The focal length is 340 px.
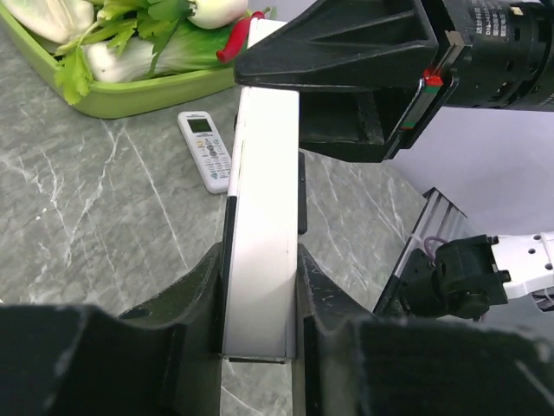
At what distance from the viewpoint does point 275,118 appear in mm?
135

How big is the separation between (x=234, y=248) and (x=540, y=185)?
68.7 cm

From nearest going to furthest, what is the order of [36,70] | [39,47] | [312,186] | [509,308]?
1. [39,47]
2. [36,70]
3. [312,186]
4. [509,308]

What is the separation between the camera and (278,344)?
0.346 feet

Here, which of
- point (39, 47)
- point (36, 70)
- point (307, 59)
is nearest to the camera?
point (307, 59)

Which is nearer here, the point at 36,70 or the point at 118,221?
the point at 118,221

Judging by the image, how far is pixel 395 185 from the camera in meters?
0.655

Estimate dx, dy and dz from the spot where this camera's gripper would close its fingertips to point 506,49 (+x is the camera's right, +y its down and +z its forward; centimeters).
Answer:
(11.9, -9.6, 1.5)

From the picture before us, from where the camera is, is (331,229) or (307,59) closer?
(307,59)

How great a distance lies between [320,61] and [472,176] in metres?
0.627

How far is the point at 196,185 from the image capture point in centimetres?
44.9

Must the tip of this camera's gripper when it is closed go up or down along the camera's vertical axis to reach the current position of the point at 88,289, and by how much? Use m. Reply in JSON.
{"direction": "down", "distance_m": 0.061}

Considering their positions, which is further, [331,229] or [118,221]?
[331,229]

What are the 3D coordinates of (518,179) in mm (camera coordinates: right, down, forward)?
(443, -55, 611)

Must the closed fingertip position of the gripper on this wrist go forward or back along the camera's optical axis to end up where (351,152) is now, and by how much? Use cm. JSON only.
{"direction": "forward", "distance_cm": 3.6}

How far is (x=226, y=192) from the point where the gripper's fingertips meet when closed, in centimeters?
32.4

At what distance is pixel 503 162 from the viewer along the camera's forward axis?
0.610 metres

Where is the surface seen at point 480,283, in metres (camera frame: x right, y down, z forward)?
(0.235, 0.084, 0.385)

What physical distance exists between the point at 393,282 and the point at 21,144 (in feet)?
1.692

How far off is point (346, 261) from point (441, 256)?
12.9 cm

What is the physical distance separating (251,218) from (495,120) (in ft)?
2.043

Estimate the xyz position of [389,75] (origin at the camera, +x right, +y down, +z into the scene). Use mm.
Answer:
(47, -56, 141)

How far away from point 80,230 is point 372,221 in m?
0.427

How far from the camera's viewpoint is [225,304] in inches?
3.32

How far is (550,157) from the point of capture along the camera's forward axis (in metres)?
0.566

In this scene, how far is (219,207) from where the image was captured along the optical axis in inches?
17.61

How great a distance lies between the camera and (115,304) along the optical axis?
0.335 m
